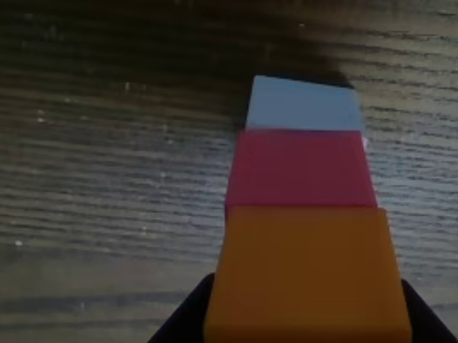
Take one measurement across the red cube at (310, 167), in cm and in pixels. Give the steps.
Actual span ≈ 2.5 cm
Opposite edges: (231, 169), (365, 167)
Span in pixels = √((365 - 231)² + (169 - 167)²) = 134 px
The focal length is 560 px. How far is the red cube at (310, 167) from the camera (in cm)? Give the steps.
Depth = focal length · actual span / span in pixels = 560 · 2.5 / 134 = 10.4 cm
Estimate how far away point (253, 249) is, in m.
0.083
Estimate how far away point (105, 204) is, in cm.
15.2
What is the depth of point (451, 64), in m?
0.137
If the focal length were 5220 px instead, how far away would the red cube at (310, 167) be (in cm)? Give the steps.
Depth = focal length · actual span / span in pixels = 5220 · 2.5 / 134 = 97.4 cm
